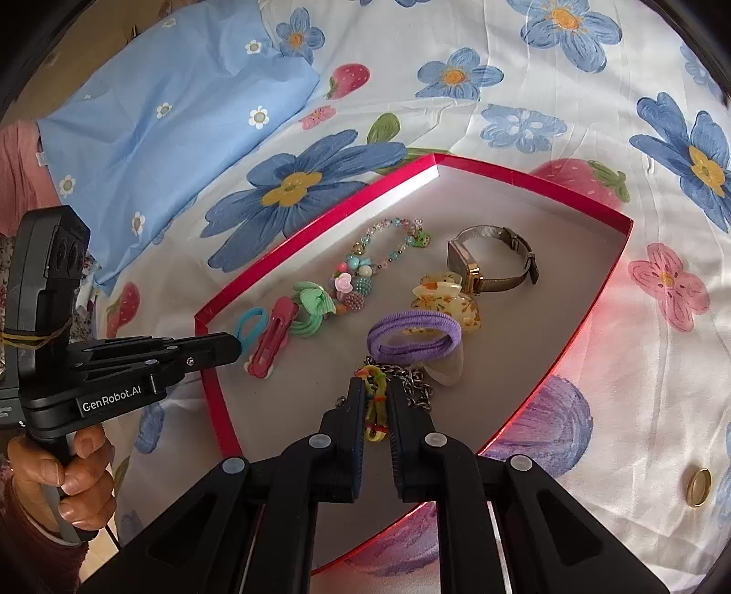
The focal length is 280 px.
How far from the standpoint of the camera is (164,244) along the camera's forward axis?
363 mm

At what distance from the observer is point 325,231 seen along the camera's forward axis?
9.61 inches

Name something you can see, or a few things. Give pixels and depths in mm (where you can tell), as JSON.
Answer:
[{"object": "purple tie", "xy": [413, 338]}, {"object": "watch", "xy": [493, 265], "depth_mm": 174}, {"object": "gold ring", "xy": [698, 487]}, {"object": "red-rimmed box", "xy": [538, 183], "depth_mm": 185}, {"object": "light blue pillow", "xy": [160, 110]}]

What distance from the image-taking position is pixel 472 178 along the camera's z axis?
0.239 metres

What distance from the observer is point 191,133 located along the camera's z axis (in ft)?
1.266

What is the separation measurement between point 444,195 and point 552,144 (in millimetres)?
172

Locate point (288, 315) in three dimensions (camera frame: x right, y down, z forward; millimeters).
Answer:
(-55, 2, 186)

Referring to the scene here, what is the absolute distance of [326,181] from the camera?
1.010 feet

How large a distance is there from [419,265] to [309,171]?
0.244 meters

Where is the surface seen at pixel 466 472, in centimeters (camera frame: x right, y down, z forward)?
(2.4, 4.1, 6.1)

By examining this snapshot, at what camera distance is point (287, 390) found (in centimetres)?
16.5

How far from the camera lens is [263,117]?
44.1cm

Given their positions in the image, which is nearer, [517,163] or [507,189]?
[507,189]

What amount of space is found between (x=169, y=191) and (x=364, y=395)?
0.542 metres

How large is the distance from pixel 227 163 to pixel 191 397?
478 millimetres

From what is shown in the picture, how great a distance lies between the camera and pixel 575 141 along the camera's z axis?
0.721ft

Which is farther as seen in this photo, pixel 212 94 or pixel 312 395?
pixel 212 94
